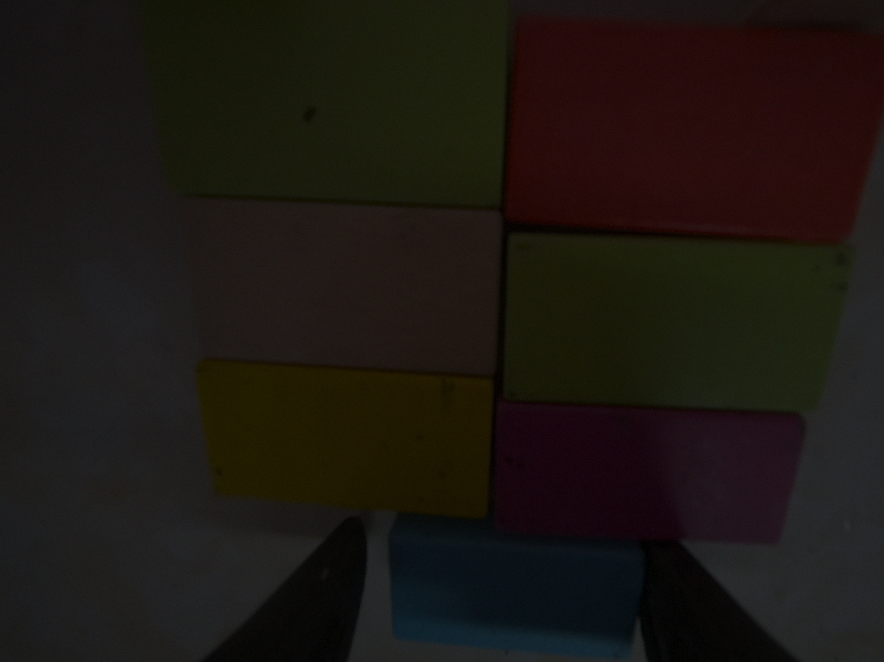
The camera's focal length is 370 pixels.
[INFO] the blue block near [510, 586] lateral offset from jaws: Right by 3 millimetres.
